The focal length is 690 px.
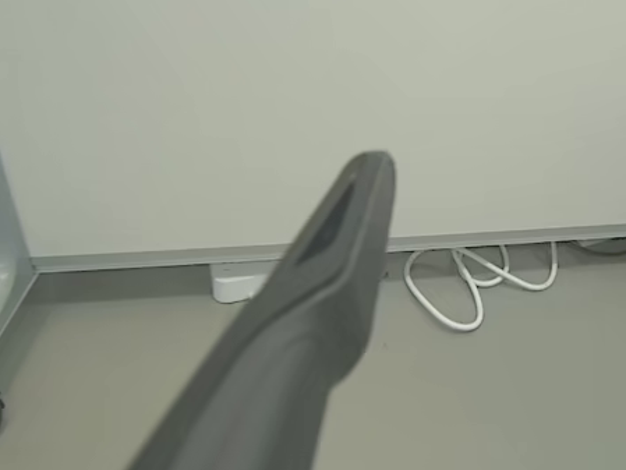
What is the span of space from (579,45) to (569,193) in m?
0.193

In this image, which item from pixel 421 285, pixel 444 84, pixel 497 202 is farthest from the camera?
pixel 421 285

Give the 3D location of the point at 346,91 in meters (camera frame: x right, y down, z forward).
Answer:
(0.031, -0.146, 0.717)

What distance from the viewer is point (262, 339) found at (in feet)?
0.270

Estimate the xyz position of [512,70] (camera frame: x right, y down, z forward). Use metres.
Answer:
(0.202, -0.171, 0.689)

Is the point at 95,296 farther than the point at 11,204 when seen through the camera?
Yes

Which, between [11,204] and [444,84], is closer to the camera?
[444,84]

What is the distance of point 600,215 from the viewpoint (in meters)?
0.799

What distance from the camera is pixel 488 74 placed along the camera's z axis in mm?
694

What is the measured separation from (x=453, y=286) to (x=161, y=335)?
328mm

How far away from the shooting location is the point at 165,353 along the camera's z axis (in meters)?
0.832

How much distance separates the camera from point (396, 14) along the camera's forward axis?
66.3cm

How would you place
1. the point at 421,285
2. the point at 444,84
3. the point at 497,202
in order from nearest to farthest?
the point at 444,84, the point at 497,202, the point at 421,285

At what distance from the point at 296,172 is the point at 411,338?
22.7cm

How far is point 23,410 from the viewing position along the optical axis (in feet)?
2.600

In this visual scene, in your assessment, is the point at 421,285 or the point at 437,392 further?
the point at 421,285

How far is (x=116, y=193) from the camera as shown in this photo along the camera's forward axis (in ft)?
2.640

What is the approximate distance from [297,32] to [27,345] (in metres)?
0.445

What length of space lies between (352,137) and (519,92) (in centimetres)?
18.6

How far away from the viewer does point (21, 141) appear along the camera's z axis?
77.4 cm

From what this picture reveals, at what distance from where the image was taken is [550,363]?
0.751 meters

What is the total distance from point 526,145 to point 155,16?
0.396 meters

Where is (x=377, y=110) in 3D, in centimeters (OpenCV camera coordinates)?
(6.4, -12.9, 72.9)
